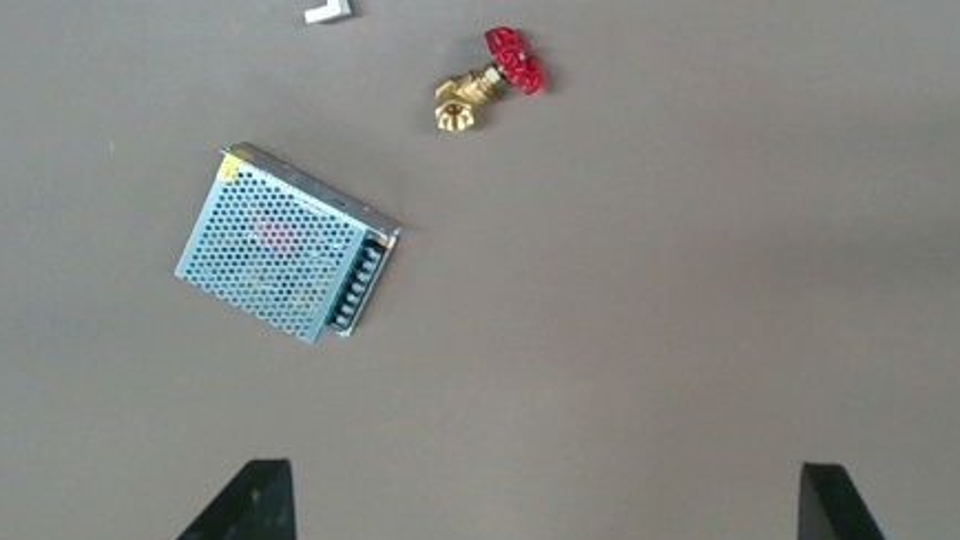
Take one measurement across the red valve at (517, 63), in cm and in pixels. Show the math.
Physical size ~ 4.9 cm
Edges: (493, 30), (537, 91)
Apparent size = sqrt((537 - 493)**2 + (91 - 30)**2) = 75 px
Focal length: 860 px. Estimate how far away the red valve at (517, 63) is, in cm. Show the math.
Distance from the camera = focal length * physical size / apparent size = 860 * 4.9 / 75 = 56.2 cm
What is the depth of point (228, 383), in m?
0.656
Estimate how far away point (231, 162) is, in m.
0.585
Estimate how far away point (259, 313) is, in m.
0.614
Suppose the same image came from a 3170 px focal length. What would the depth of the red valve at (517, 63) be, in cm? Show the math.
Distance from the camera = focal length * physical size / apparent size = 3170 * 4.9 / 75 = 207.1 cm
